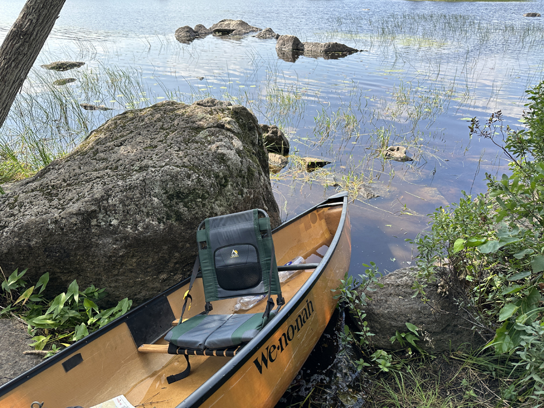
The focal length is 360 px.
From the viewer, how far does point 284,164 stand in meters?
6.93

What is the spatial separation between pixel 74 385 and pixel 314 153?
5853mm

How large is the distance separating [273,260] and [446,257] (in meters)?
1.64

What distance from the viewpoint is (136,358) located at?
2.73 meters

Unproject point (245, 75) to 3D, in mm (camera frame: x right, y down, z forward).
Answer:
(-915, -4381, 12227)

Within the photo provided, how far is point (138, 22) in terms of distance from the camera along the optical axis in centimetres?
2425

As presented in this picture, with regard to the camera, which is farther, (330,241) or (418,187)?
(418,187)

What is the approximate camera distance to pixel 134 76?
37.4ft

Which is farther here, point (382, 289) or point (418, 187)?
point (418, 187)

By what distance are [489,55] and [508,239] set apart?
16.3 m

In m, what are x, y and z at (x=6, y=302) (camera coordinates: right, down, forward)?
(-2.24, 0.83, 3.04)

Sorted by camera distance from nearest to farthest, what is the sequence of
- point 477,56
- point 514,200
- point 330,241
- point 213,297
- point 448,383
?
point 514,200 < point 448,383 < point 213,297 < point 330,241 < point 477,56

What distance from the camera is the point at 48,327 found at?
2887 millimetres

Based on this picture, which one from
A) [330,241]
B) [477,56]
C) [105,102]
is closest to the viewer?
[330,241]

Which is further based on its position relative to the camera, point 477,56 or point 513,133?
point 477,56

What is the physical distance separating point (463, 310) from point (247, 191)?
2.25 meters

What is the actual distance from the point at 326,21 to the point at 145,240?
2642cm

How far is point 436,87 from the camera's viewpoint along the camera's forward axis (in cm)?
1056

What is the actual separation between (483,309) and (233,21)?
2470cm

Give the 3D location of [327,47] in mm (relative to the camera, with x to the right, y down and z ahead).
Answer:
(2594, -7264, 16672)

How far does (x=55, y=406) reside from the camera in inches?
87.6

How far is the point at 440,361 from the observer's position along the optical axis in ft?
9.19

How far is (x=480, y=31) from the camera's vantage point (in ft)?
61.8
